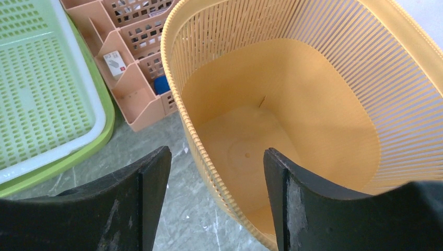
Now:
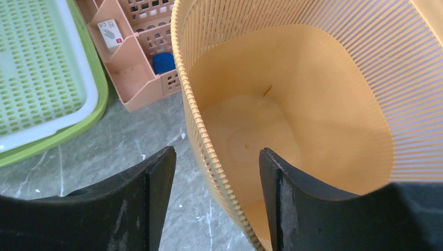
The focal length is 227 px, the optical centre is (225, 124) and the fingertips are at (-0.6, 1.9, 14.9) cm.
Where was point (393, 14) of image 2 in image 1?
[362, 24]
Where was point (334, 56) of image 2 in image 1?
[316, 64]
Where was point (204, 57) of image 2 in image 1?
[197, 74]
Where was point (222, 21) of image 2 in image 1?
[211, 42]
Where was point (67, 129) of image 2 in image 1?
[79, 150]
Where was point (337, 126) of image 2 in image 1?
[327, 128]
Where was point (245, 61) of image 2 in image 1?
[235, 76]
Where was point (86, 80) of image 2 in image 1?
[95, 106]
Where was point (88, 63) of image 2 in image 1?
[96, 90]
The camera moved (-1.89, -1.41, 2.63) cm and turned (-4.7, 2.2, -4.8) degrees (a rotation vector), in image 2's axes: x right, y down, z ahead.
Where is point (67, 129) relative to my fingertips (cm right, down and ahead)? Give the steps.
In image 1: (79, 150)
Lens distortion: small
Corrected for the turn = (79, 150) rotated by (4.7, -2.2, 4.8) degrees = (66, 119)
Parallax in y = 119 - 129 = -10 px
Pixels from centre = 119 - 124 = -5 px
Depth = (focal length * move down - pixels from centre * move ahead) / parallax = (227 * (-1.41) - (-5) * 2.63) / (-10) = (-320.07 - (-13.15)) / (-10) = -306.92 / (-10) = 30.7 cm
Right of the camera: about -21.7 cm
Down from the camera: about 0.7 cm
From the fingertips = (right, down, depth) - fingertips = (-21.7, 0.7, 30.7) - (-0.6, 1.9, 14.9) = (-21.1, -1.2, 15.8) cm
Between the fingers? no
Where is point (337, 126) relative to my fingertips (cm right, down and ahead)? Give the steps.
In image 1: (327, 128)
Lens distortion: small
Corrected for the turn = (327, 128) rotated by (4.7, -2.2, 4.8) degrees = (317, 118)
Parallax in x = 317 - 337 = -20 px
Pixels from centre = 317 - 225 = 92 px
Depth = (focal length * move right - pixels from centre * move ahead) / parallax = (227 * (-1.89) - 92 * 2.63) / (-20) = (-429.03 - 241.96) / (-20) = -670.99 / (-20) = 33.5 cm
Right of the camera = (x - centre x) * depth / focal length = (337 - 225) * 33.5 / 227 = 16.5 cm
Down from the camera = (y - centre y) * depth / focal length = (126 - 124) * 33.5 / 227 = 0.3 cm
From the fingertips = (right, down, depth) - fingertips = (16.5, 0.3, 33.5) - (-0.6, 1.9, 14.9) = (17.1, -1.6, 18.6) cm
Between the fingers? no
